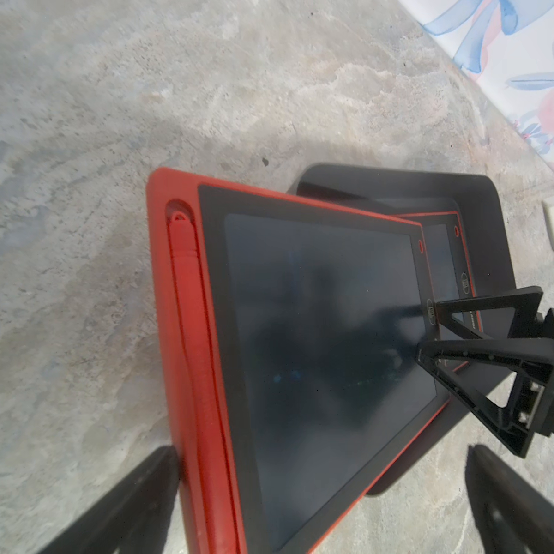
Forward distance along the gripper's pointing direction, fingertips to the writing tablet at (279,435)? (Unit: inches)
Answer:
0.8 inches.
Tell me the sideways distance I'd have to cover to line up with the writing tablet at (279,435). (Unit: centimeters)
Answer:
1.7 centimeters to the left.
